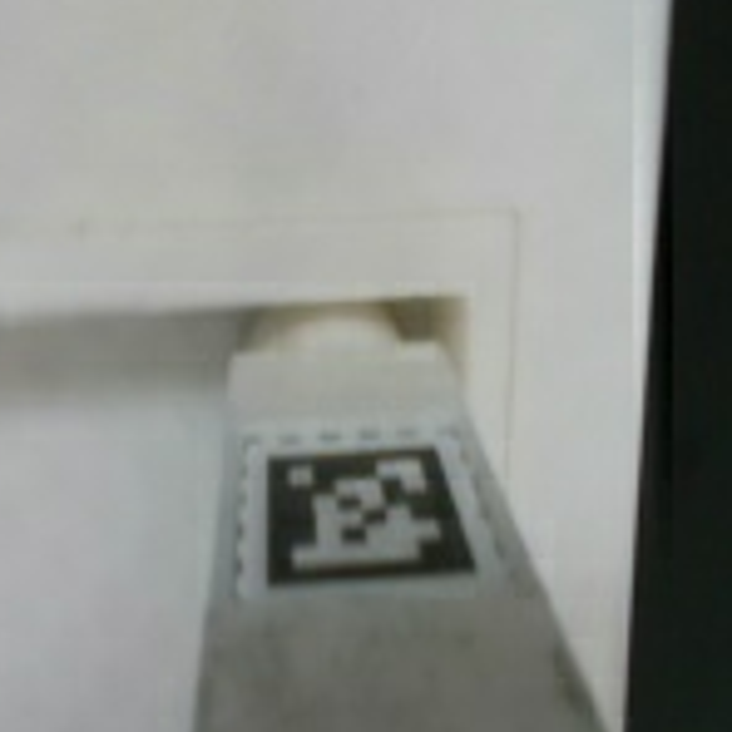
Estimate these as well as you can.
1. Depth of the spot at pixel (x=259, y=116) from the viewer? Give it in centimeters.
10.6cm
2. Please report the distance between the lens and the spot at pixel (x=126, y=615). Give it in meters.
0.142m
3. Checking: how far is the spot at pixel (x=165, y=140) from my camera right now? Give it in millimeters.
105mm
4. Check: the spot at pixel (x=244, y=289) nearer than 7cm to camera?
no
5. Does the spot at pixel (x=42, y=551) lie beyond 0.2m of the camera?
no
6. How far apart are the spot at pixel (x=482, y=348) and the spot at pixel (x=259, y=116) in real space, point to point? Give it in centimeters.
3.7cm
